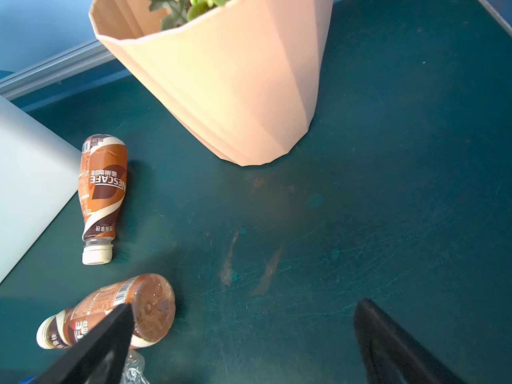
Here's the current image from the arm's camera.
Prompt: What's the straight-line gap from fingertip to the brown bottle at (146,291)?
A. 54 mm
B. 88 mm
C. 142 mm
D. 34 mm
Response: C

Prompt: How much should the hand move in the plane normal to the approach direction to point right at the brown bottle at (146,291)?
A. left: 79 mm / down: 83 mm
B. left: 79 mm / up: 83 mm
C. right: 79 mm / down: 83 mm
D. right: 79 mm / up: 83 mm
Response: A

